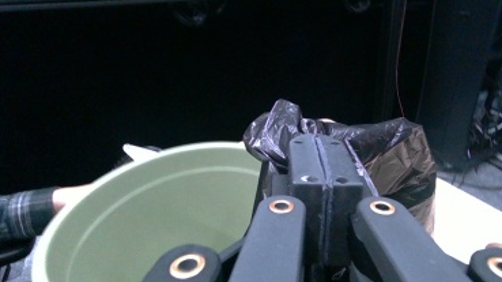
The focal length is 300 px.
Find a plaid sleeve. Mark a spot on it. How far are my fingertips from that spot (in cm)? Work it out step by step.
Where the fingertips would meet: at (307, 153), depth ≈ 11.2 cm
Plaid sleeve: at (25, 207), depth ≈ 43.1 cm
Ahead = object depth − fingertip depth = 43.1 − 11.2 = 31.9 cm
Right of the fingertips ≈ -38.8 cm
Down from the fingertips ≈ 9.8 cm
Total distance = √(ahead² + right² + down²) = √(31.9² + (-38.8)² + 9.8²) = 51.2 cm
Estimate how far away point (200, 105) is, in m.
1.311
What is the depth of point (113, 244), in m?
0.290
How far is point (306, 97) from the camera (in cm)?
155.4
